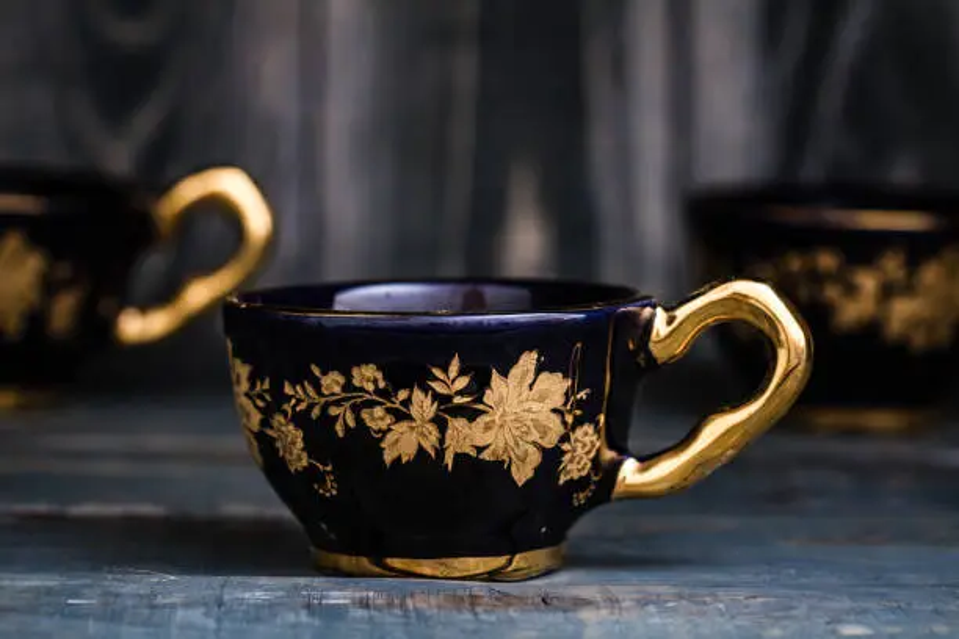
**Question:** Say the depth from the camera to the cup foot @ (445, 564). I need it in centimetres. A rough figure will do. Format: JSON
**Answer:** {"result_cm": 55}

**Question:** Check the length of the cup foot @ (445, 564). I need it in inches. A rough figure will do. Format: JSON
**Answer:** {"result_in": 2}

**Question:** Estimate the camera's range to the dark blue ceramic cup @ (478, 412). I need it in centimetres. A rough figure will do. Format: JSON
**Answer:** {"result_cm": 54}

